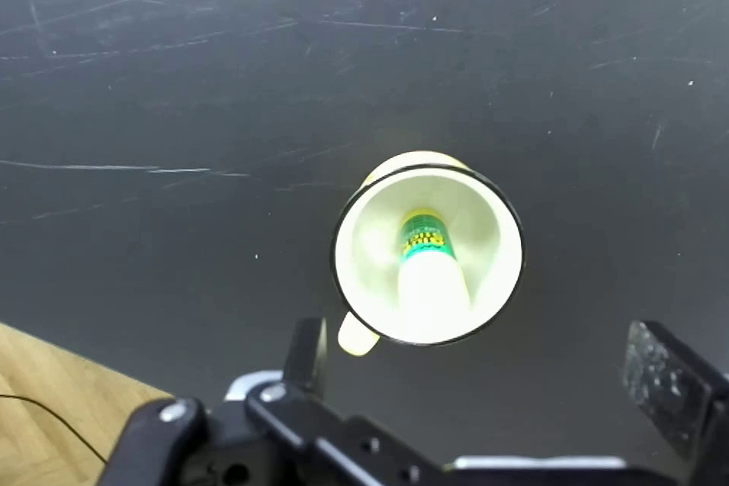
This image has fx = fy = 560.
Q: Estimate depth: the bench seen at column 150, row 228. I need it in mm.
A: 367
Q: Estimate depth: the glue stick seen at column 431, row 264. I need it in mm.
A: 263
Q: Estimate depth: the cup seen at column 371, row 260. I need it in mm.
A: 297
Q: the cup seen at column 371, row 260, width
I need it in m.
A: 0.094
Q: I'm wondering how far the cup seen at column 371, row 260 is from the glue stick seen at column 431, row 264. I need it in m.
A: 0.044
